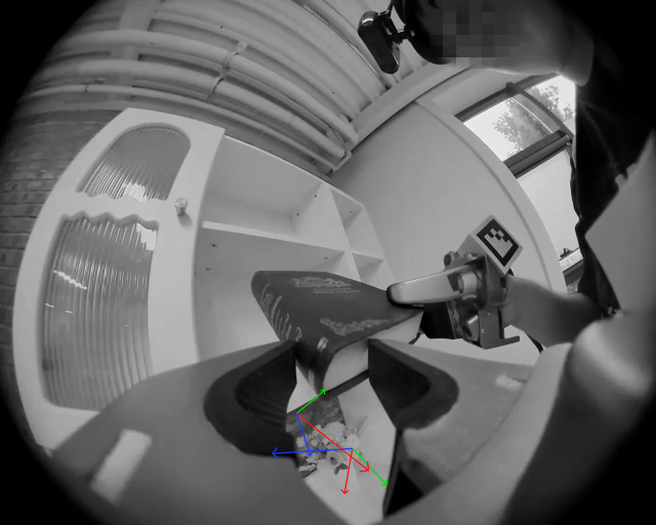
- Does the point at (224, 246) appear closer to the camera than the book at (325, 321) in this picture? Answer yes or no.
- no
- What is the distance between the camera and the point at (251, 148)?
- 37.4 centimeters
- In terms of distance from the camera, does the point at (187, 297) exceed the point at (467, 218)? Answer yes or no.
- no
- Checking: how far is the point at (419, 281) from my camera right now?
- 15.2 centimeters
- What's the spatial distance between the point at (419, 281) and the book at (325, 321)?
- 11.0 centimeters
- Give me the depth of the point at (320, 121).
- 106.5 centimeters
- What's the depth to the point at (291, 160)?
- 110.8 centimeters
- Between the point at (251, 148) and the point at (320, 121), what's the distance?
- 113.6 centimeters
